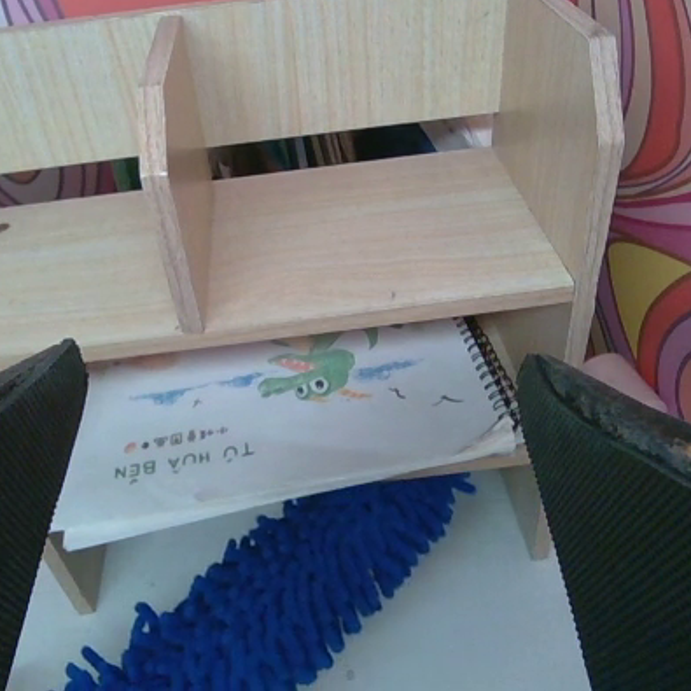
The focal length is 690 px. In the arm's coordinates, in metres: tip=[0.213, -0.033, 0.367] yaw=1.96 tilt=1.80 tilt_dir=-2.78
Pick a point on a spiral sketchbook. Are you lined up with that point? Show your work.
Spiral sketchbook: pixel (195, 436)
Spot straight below the gripper: (341, 628)
Gap right in the picture: about -0.095 m
Gap up in the picture: about 0.175 m
Picture right, in the arm's axes = (cos(yaw), sin(yaw)) = (cos(1.96), sin(1.96)) = (-0.379, 0.925)
Picture up, in the arm's axes = (-sin(yaw), cos(yaw)) = (-0.925, -0.379)
Move = gap right * picture right + gap up * picture up = -0.095 * (-0.379, 0.925) + 0.175 * (-0.925, -0.379) = (-0.126, -0.154) m
Target = tip + move = (0.213, -0.033) + (-0.126, -0.154) = (0.087, -0.187) m
Distance to move = sqrt((-0.126)^2 + (-0.154)^2) = 0.199 m
Lined up (within 0.02 m)? 0.199 >= 0.02, so no
